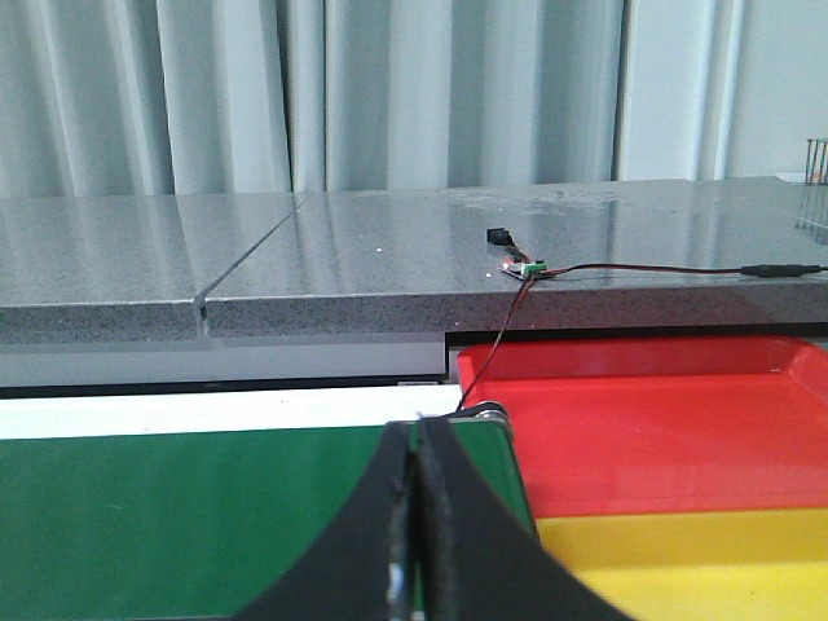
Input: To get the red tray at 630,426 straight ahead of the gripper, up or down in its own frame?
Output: down
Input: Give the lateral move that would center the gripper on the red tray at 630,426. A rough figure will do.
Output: right 17 cm
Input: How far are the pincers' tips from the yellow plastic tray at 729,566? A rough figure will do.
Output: about 33 cm
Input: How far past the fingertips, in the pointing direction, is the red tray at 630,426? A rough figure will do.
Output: about 35 cm
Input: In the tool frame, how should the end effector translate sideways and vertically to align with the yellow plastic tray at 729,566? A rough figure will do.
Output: right 18 cm, then down 20 cm
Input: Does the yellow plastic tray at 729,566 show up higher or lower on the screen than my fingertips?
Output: lower
